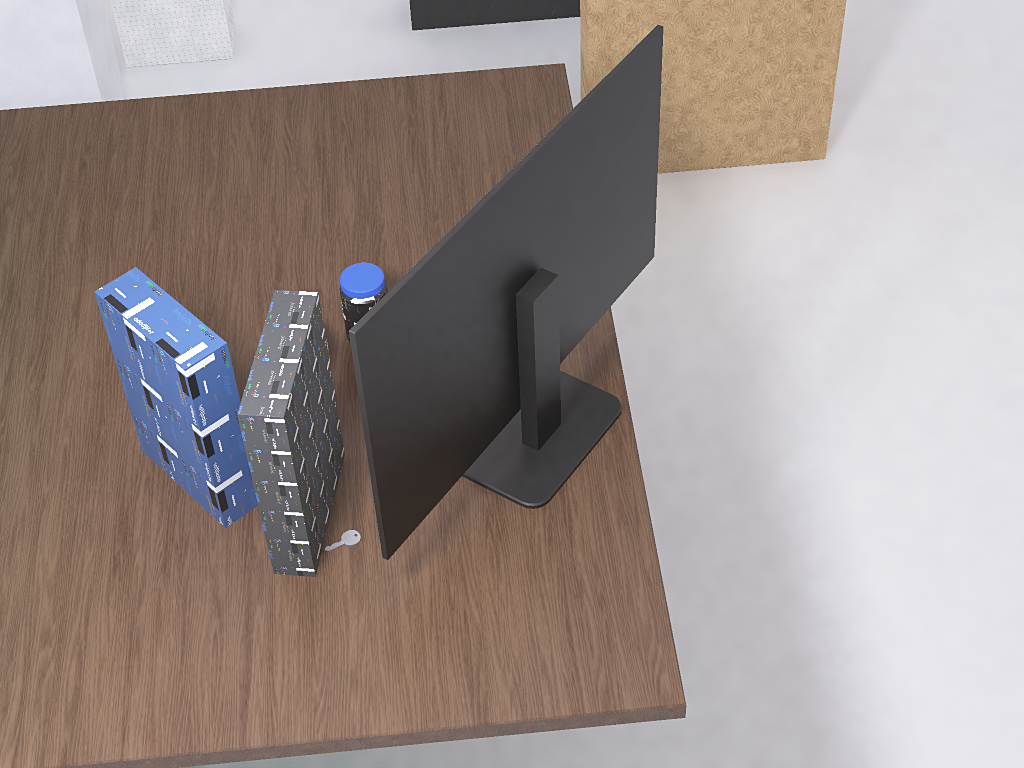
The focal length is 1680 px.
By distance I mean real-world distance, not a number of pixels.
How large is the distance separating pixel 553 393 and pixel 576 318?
108 millimetres

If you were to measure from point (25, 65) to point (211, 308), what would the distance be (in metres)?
1.35

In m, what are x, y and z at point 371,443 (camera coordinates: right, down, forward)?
(-0.153, 0.065, 1.828)

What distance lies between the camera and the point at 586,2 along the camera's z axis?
3309 mm

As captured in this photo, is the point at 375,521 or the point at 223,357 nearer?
the point at 223,357

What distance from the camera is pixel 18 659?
1992mm

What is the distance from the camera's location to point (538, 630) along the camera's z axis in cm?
199.6

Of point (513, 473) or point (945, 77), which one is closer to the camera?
point (513, 473)

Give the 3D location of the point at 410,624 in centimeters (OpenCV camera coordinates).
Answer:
(-12.2, 28.8, 200.8)

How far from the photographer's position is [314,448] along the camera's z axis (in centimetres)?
200.8

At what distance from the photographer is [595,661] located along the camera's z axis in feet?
6.44

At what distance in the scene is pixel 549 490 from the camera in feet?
6.98

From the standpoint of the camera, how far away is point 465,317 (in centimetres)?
190.0

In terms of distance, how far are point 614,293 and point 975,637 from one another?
996 mm

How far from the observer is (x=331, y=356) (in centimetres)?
231.6

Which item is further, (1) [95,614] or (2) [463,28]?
(2) [463,28]

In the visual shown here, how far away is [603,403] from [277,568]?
487 millimetres
